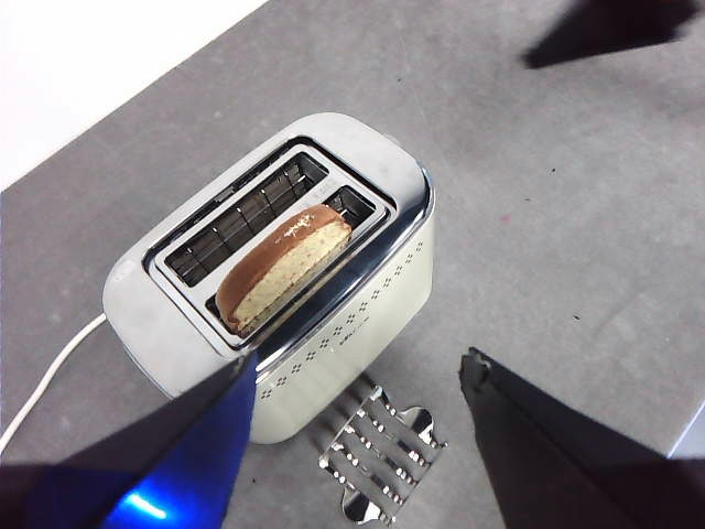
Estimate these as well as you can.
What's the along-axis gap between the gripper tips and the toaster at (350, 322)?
That'd be 22.3 centimeters.

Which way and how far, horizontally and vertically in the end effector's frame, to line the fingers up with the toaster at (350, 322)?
Go 0.7 centimeters to the left and 10.1 centimeters down.

